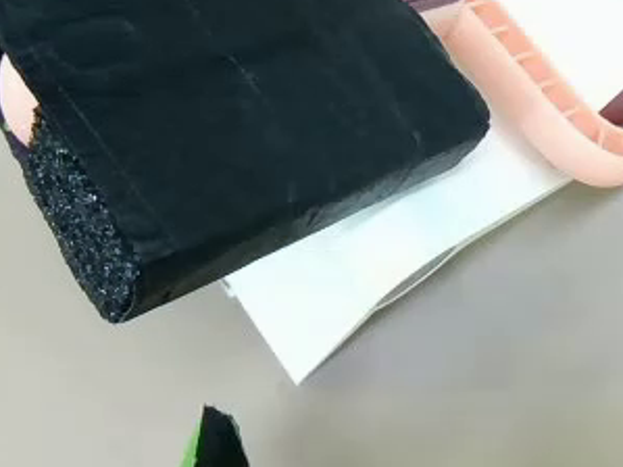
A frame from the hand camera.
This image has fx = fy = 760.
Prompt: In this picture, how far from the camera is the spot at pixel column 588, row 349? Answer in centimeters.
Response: I'd estimate 22.5 centimeters.

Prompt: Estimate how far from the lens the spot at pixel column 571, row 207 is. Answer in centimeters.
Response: Approximately 22.9 centimeters.

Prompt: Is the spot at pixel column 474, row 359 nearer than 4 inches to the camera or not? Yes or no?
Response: no

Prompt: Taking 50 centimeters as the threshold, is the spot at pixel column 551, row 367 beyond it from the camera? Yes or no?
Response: no

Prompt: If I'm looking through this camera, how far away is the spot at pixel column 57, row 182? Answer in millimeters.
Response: 102 millimeters or so.

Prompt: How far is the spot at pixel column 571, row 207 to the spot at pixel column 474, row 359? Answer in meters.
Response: Close to 0.057 meters.

